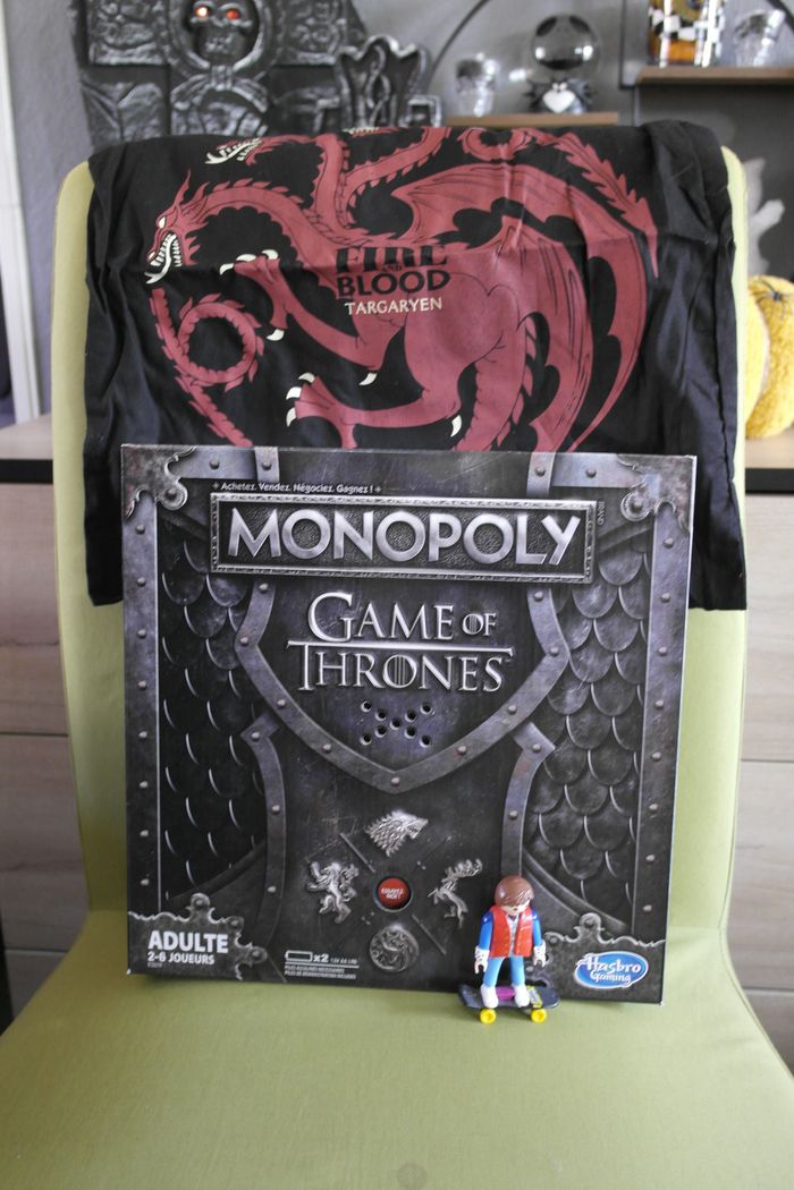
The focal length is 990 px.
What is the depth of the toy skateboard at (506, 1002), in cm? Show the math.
Edge pixels: (463, 1006), (559, 1000)
True size ≈ 5.2 cm
Size in pixels = √((559 − 463)² + (1006 − 1000)²) = 96 px
Depth = focal length × true size ÷ size in pixels = 990 × 5.2 ÷ 96 = 53.6 cm
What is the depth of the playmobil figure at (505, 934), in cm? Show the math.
Edge pixels: (517, 875), (517, 1007)
True size ≈ 7.1 cm
Size in pixels = 1007 − 875 = 132 px
Depth = focal length × true size ÷ size in pixels = 990 × 7.1 ÷ 132 = 53.2 cm
